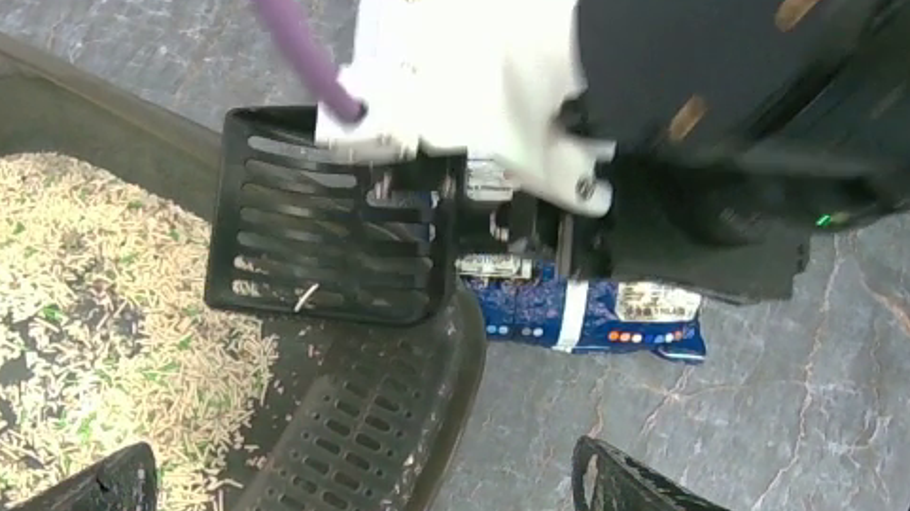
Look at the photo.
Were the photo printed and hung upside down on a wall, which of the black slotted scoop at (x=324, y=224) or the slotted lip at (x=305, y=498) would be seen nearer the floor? The black slotted scoop.
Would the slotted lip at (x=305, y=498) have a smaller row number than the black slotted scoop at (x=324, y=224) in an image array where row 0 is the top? No.
